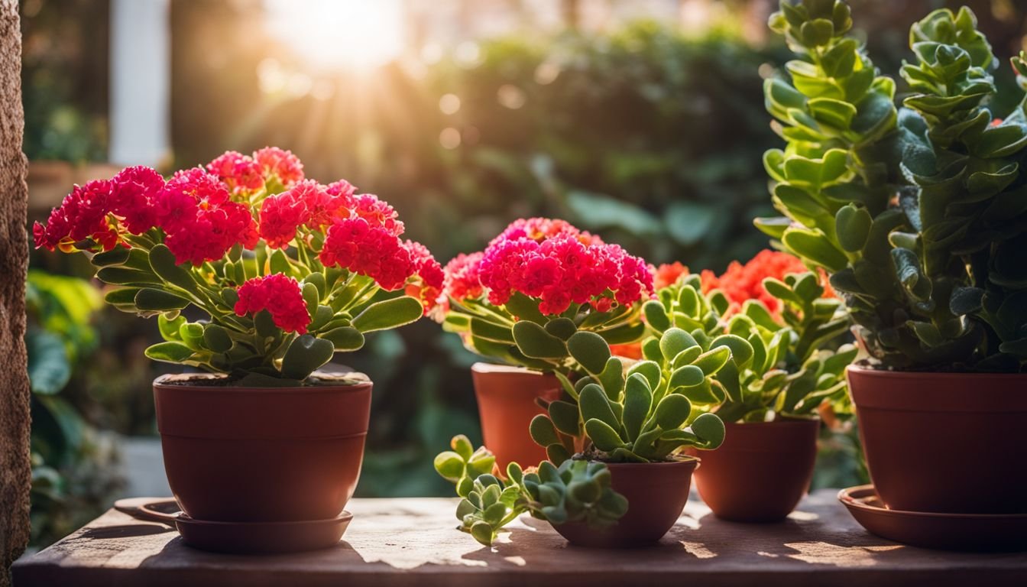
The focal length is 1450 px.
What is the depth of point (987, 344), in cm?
104.5
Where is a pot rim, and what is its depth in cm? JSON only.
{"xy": [256, 390], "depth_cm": 98.4}
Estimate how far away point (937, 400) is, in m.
1.023
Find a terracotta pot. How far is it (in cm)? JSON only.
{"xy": [262, 447], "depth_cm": 98.7}
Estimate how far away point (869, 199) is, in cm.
109.5
